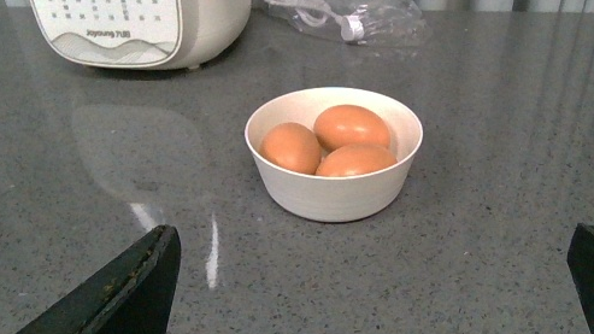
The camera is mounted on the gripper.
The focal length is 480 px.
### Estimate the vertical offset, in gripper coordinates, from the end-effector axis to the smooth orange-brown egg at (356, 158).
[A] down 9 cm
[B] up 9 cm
A

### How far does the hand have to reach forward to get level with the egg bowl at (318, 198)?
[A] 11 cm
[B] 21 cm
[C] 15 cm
C

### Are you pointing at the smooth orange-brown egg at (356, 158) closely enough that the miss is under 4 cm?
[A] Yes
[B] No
B

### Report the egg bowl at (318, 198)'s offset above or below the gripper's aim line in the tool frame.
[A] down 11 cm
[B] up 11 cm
A

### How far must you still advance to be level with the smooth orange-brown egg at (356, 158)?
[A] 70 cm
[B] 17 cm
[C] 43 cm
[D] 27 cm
B

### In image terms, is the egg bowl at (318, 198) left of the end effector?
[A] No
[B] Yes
B

